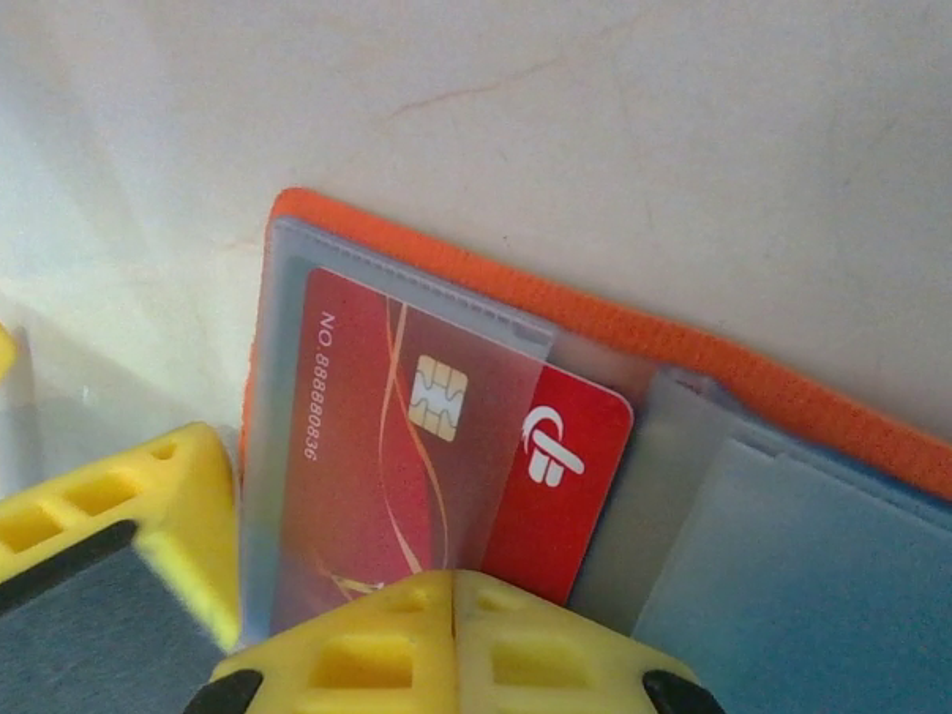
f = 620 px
1. From the camera's view, which side of the red card located at (416,474) should I push, right or left, to slide it toward the wallet located at (573,310)?
[a] left
[b] right
[a]
2. When pixel columns are numbered from the left, which object has the smaller column index, the wallet located at (573,310) or the red card located at (416,474)?
[a] the wallet
[b] the red card
[b]
